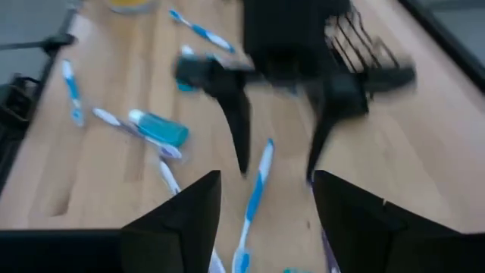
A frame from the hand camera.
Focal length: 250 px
**Question:** If this photo were cropped to just its left half, would most of the small blue bottle @ column 165, row 131 survive the crop?
**Answer:** Yes

**Question:** If you read the photo like a line of Hebrew text, does the small blue bottle @ column 165, row 131 come before or after the middle?
**Answer:** After

